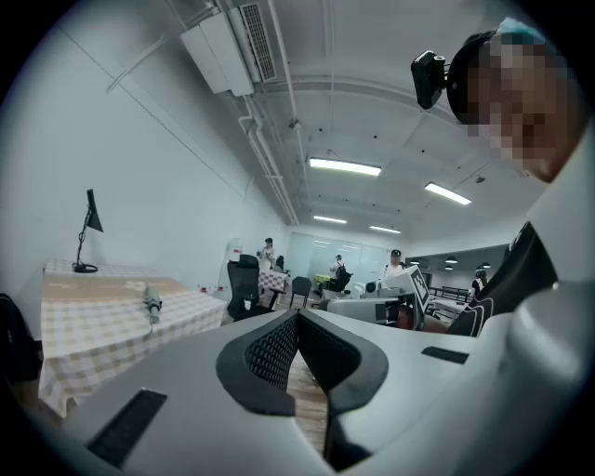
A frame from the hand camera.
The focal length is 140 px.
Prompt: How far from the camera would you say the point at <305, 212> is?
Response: roughly 213.8 inches

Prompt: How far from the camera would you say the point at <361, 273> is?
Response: roughly 192.0 inches

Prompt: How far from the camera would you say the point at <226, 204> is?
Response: roughly 81.2 inches

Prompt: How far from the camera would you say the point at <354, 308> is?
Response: roughly 5.3 inches

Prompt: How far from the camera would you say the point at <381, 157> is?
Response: roughly 93.9 inches

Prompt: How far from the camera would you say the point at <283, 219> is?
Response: roughly 204.0 inches

